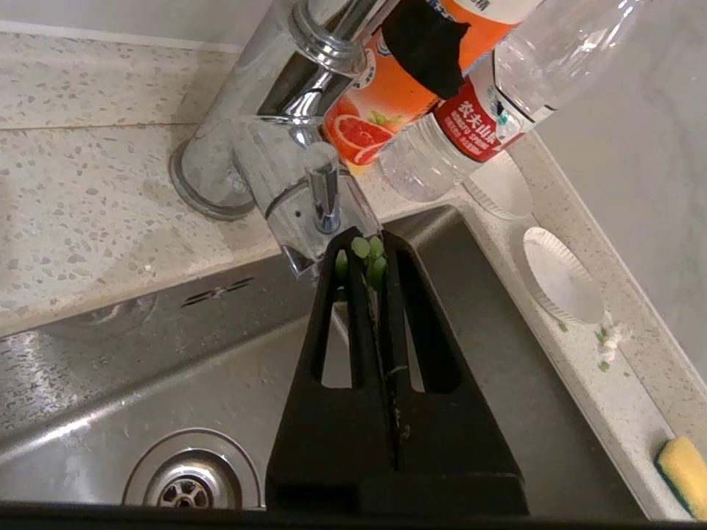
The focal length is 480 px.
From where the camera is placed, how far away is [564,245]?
49.7 cm

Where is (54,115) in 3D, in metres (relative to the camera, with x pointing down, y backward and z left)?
(-0.069, -0.207, 0.137)

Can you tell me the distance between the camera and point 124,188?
0.217 metres

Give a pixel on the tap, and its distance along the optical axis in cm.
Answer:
[280, 168], 19.4 cm

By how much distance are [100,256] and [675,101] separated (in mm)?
473

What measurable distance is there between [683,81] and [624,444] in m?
0.314

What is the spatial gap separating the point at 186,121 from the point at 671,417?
50.4 cm

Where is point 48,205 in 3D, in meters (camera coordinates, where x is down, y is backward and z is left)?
(-0.026, -0.192, 0.130)

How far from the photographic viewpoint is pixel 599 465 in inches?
16.43

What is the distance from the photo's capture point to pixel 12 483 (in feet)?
0.991

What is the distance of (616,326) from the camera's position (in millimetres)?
481

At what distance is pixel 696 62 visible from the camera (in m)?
0.409

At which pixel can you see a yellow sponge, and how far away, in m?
(691, 478), 0.411 m

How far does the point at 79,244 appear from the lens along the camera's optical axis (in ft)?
0.636

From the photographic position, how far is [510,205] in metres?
0.463

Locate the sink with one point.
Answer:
(73, 381)

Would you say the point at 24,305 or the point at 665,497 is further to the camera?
the point at 665,497

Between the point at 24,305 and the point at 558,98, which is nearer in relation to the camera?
the point at 24,305

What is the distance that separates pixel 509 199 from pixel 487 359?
15.6 cm
